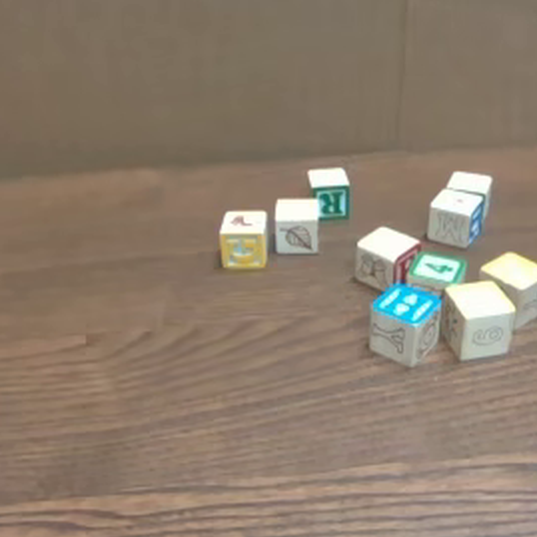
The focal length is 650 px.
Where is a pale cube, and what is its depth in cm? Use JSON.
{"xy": [514, 272], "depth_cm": 38.6}
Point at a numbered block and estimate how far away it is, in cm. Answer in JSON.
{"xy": [408, 306], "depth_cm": 35.9}
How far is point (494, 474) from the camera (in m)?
0.297
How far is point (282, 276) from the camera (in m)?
0.447
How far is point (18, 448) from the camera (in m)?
0.322
